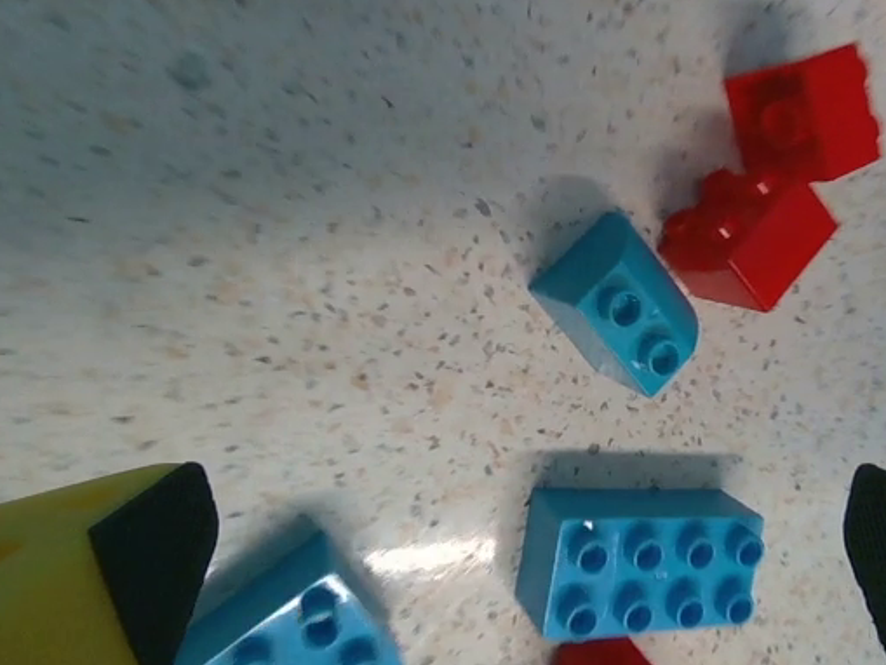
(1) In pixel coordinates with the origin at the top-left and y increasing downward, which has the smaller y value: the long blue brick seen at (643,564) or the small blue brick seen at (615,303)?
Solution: The small blue brick.
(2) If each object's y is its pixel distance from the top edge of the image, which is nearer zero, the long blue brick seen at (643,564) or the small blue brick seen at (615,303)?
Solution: The small blue brick.
